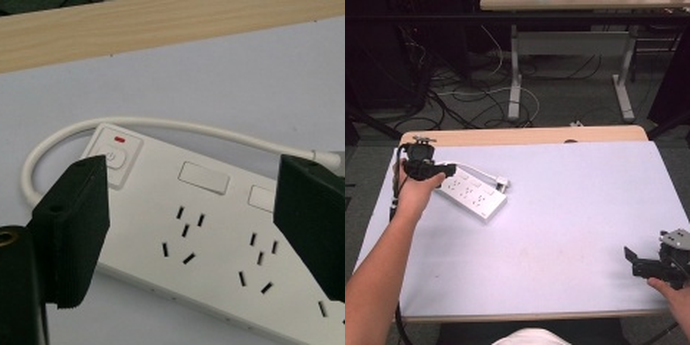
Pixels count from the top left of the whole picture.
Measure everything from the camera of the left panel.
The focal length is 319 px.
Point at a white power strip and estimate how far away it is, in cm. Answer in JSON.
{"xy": [213, 242], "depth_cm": 17.7}
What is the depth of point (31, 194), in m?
0.199
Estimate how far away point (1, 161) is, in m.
0.219
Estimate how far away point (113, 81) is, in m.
0.257
